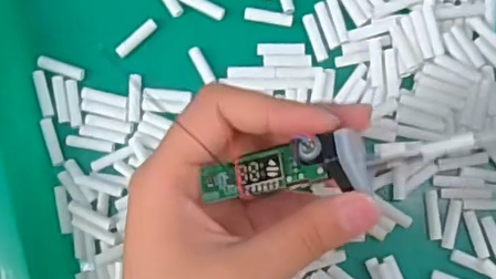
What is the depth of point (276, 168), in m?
0.19
